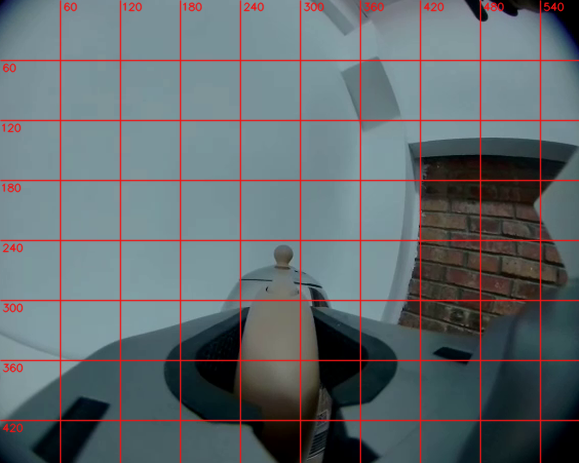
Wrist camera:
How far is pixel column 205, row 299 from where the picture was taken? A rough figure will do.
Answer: 19 centimetres
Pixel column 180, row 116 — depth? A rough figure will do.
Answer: 14 centimetres
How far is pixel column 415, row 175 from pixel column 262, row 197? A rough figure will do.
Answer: 54 centimetres
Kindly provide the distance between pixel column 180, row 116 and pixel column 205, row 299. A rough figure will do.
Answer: 25 centimetres
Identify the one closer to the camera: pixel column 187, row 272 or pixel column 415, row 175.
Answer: Pixel column 187, row 272
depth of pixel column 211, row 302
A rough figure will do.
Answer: 20 centimetres
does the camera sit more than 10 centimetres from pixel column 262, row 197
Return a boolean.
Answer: True
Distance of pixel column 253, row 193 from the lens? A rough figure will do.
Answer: 23 centimetres
